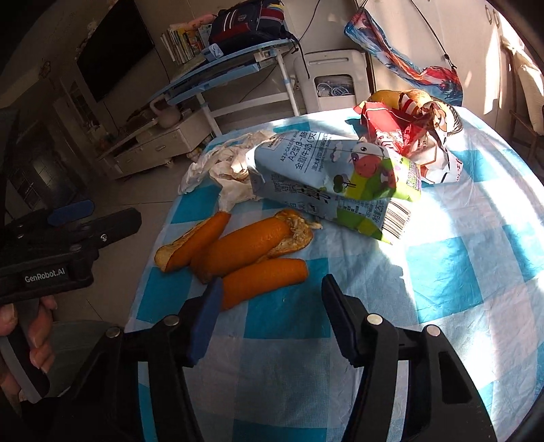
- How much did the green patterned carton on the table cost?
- I can't tell the price of the green carton from a photo.
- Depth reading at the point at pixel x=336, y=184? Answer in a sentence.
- The z-distance from the camera to the point at pixel x=336, y=184 is 5.0 inches.
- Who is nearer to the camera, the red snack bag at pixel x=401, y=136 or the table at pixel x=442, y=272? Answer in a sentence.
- Of the red snack bag at pixel x=401, y=136 and the table at pixel x=442, y=272, nearest the camera position is the table.
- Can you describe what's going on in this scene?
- A black two-fingered gripper is poised over a table with a blue and white surface, close to some orange pieces that look like vegetables or peel. Behind them lie a green patterned carton, a crumpled whitish wrapper and a red and white crumpled packet. A hand holding a dark device shows at the left edge, and the background has a small blue table with a bag on it.
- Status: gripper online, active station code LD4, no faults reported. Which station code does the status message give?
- The status message gives the station code LD4.
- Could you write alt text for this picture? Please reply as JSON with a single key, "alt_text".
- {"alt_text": "Black gripper fingers reaching toward orange pieces on a blue and white table, with a green carton and crumpled wrappers behind them."}
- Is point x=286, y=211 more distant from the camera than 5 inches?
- Yes
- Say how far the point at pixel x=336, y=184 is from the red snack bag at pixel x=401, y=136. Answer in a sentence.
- From the point at pixel x=336, y=184 to the red snack bag at pixel x=401, y=136 it is 4.8 inches.
